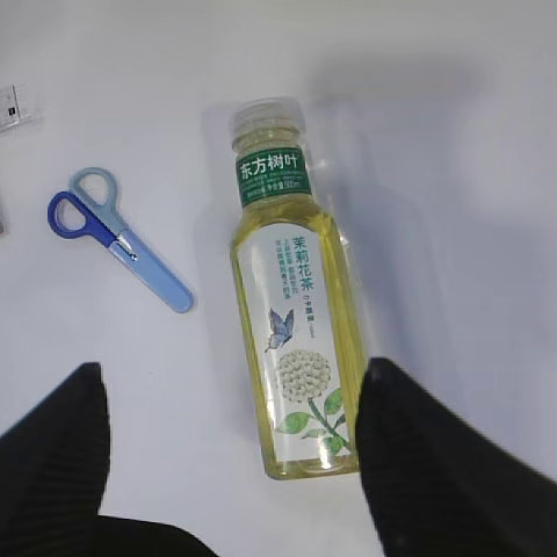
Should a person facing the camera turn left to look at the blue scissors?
No.
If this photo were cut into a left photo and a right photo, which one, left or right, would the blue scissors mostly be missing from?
Right.
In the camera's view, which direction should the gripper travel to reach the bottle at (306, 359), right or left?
Right.
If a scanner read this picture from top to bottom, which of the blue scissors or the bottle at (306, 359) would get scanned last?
The bottle.
